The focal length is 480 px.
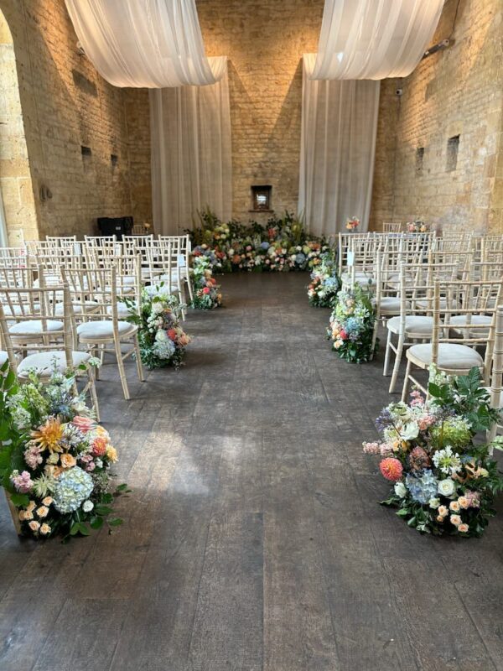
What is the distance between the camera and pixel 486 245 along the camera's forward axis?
473 centimetres

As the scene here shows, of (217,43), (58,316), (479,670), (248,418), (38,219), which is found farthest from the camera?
(217,43)

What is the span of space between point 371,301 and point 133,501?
117 inches

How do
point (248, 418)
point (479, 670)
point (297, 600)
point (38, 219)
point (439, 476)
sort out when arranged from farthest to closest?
point (38, 219), point (248, 418), point (439, 476), point (297, 600), point (479, 670)

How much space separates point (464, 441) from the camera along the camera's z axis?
204 centimetres

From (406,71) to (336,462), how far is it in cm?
625

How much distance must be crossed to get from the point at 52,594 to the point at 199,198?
33.5 ft

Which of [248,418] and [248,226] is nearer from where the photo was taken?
[248,418]

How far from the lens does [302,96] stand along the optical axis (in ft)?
34.8

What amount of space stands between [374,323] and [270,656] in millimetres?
3162

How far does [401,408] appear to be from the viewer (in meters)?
2.18

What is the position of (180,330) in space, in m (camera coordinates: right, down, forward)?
(-0.63, -0.04, 4.25)

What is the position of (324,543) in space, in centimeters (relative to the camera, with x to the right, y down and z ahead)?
(30, 85, 197)

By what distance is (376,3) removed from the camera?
5371mm

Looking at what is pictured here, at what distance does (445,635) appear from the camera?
1.54 meters

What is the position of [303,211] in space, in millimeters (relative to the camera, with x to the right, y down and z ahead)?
(1201, -2835, 11039)

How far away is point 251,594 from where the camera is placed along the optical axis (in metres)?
1.71

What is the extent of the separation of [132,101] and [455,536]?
36.2 ft

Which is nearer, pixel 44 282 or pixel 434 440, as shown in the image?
pixel 434 440

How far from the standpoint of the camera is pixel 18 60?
5.87m

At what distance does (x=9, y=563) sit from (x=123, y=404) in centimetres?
156

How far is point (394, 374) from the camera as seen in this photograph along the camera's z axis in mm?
3514

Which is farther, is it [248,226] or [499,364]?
[248,226]
